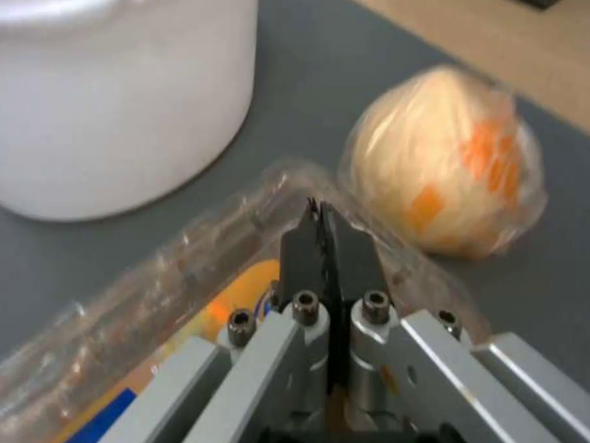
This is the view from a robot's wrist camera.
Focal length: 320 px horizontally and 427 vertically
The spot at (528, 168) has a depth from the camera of 0.15 meters.
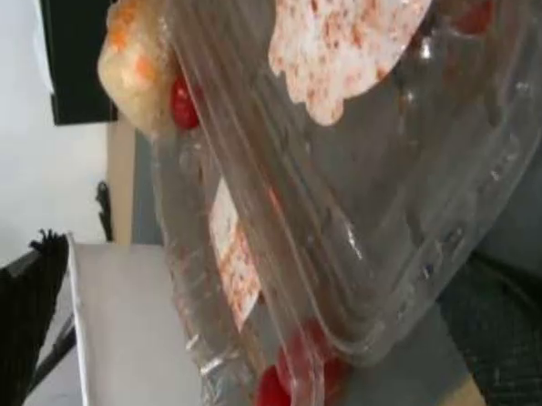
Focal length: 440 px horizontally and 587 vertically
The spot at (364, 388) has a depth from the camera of 0.17 meters.
